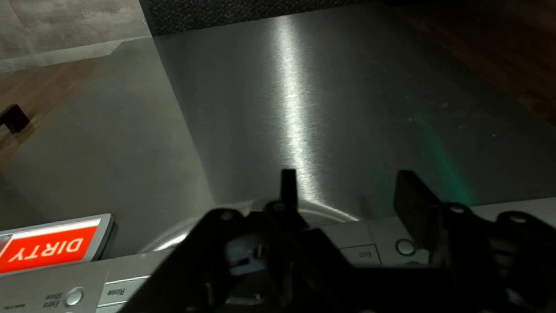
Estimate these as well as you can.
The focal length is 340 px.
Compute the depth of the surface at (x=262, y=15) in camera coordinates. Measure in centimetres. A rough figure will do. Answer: 83 cm
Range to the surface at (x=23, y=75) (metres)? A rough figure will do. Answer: 0.73 m
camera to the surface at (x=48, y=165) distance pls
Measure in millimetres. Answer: 382 mm
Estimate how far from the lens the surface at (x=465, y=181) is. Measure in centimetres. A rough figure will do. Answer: 27 cm
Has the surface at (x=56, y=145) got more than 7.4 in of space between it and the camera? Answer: yes
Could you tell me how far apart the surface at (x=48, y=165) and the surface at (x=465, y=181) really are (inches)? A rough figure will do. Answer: 17 in
